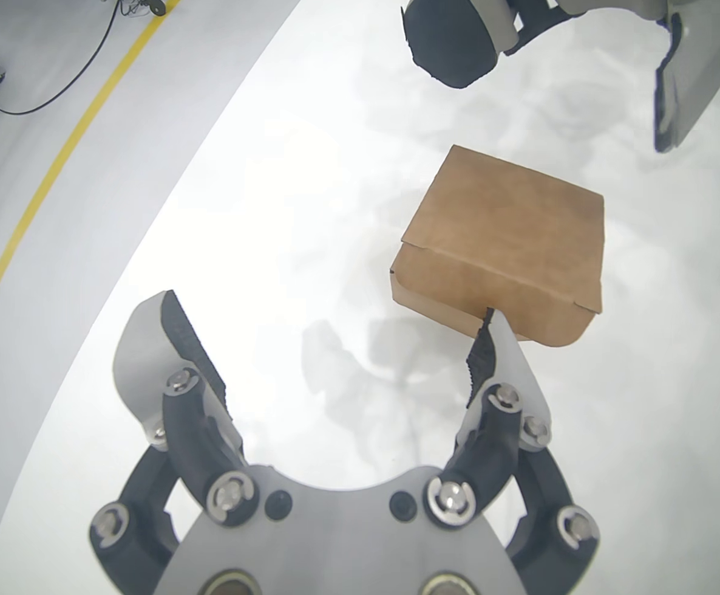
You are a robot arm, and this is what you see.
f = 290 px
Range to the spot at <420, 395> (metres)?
~0.221 metres
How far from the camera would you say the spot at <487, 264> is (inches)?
~4.7 inches
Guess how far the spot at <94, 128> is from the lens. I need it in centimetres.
~122.1 centimetres
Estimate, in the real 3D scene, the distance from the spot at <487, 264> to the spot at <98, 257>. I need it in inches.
~58.5 inches
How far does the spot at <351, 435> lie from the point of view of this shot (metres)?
~0.222 metres
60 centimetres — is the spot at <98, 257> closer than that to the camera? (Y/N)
N
